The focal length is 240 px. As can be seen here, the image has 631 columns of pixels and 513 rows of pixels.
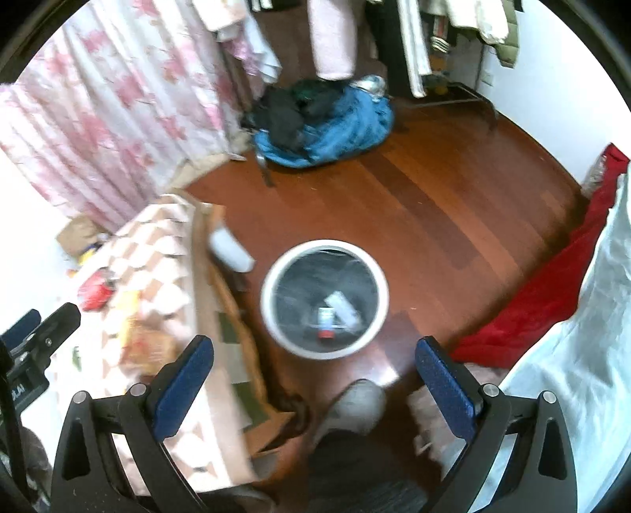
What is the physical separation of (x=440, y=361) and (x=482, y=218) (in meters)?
0.919

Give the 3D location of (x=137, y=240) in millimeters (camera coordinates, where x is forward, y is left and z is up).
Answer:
(405, 368, 54)

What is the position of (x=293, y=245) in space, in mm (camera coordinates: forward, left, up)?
(837, 73, 74)

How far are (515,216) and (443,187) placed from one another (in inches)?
13.69

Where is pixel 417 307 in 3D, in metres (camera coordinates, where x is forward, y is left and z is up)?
(0.676, -0.309, -0.123)

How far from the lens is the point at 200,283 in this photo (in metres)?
0.390

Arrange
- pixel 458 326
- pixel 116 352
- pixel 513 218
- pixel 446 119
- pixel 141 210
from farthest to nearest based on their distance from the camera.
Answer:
1. pixel 446 119
2. pixel 141 210
3. pixel 513 218
4. pixel 458 326
5. pixel 116 352

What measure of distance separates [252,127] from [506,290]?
1200mm

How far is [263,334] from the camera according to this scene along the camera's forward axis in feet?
2.369

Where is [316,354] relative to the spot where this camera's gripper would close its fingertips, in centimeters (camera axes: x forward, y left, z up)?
(29.1, -0.3, -12.2)

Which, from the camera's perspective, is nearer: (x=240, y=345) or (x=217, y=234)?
(x=240, y=345)

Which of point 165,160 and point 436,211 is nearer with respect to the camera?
point 436,211

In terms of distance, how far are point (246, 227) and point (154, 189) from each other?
25.08 inches

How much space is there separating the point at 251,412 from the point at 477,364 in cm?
41.2

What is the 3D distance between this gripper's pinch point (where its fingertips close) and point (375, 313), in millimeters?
336

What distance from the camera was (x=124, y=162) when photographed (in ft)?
2.414

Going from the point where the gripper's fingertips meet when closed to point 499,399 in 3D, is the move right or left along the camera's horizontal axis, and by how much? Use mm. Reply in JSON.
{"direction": "right", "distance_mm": 61}

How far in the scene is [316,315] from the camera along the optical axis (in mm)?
661

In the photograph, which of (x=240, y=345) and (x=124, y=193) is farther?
(x=124, y=193)

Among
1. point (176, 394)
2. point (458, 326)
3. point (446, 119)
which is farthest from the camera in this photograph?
point (446, 119)

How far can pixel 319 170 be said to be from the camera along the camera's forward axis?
973mm

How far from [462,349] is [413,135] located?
0.994 m

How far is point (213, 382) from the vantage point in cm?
28.0

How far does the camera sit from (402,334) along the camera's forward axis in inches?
25.74

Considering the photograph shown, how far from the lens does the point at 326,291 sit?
2.157 feet

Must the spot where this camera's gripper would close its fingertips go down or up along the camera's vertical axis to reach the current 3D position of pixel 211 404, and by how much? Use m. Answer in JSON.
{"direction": "down", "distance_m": 0.143}

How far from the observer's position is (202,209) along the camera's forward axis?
551 mm
